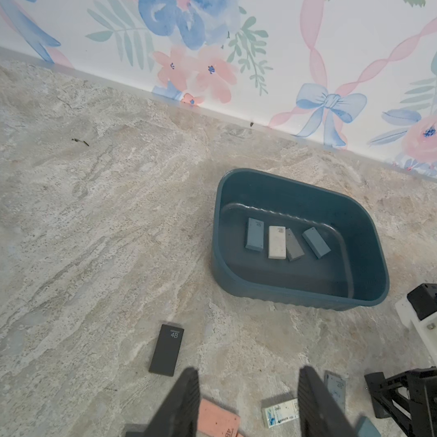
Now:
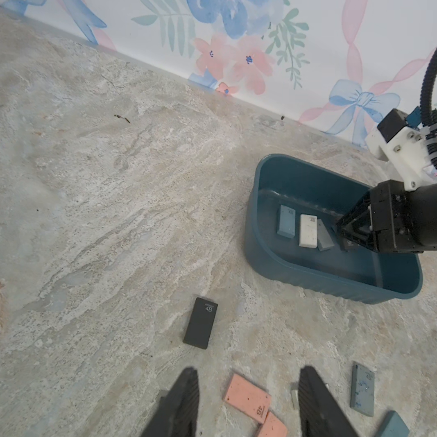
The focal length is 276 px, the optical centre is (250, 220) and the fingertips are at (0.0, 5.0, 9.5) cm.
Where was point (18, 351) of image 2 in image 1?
out of view
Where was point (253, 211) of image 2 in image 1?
[216, 232]
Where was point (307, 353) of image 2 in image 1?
[278, 368]
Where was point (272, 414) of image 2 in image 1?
[241, 435]
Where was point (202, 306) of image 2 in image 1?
[167, 332]
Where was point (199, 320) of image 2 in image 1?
[164, 348]
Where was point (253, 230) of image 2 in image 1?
[216, 253]
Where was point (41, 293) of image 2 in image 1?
out of view
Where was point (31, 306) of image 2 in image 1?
out of view
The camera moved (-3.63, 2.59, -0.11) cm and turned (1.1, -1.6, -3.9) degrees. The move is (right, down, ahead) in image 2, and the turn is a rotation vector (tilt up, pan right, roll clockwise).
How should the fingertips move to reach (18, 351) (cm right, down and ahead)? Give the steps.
In image 1: out of view, so can't triangulate
Depth by eye ~ 23.3 cm
Right of the camera ~ -19.6 cm
Down from the camera ~ 10.4 cm
From the fingertips = (right, down, depth) - fingertips = (-19.6, 10.4, 23.3) - (0.0, 5.0, 9.5) = (-19.6, 5.4, 13.8) cm
Between the fingers? no
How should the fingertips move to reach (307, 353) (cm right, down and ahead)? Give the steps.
In image 1: (278, 368)
Lens distortion: small
With the camera's turn undone = (278, 368) rotated by (-1.1, 1.6, 3.9) degrees = (276, 377)
Disparity in x = 276 - 307 = -31 px
Pixels from centre = 276 - 250 = 26 px
Depth = (focal length * move right - pixels from centre * move ahead) / disparity = (276 * (-3.63) - 26 * (-0.11)) / (-31) = (-1001.88 - (-2.86)) / (-31) = -999.02 / (-31) = 32.2 cm
Right of the camera ~ 6.6 cm
Down from the camera ~ 14.5 cm
From the fingertips = (right, down, depth) - fingertips = (6.6, 14.5, 32.2) - (0.0, 5.0, 9.5) = (6.6, 9.5, 22.7) cm
Between the fingers? no
